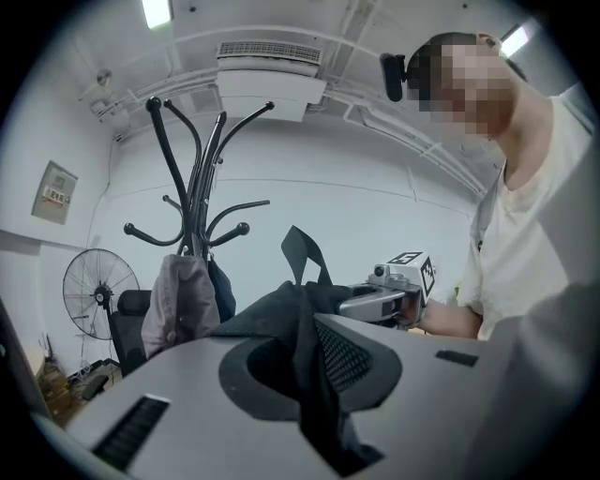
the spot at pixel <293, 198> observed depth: 130.9 cm
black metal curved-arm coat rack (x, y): <194, 202>
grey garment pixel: <178, 305>
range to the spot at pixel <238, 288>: 109.6 cm
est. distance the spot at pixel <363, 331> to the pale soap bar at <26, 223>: no pale soap bar visible
